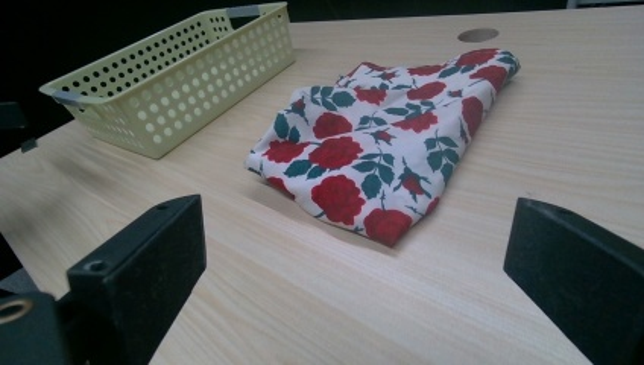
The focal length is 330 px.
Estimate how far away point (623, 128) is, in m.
0.243
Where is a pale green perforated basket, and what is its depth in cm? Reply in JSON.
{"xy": [143, 96], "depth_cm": 34.8}
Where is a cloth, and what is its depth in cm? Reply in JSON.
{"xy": [359, 151], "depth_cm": 25.4}
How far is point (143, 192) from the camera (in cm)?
33.9
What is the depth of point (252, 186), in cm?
30.1
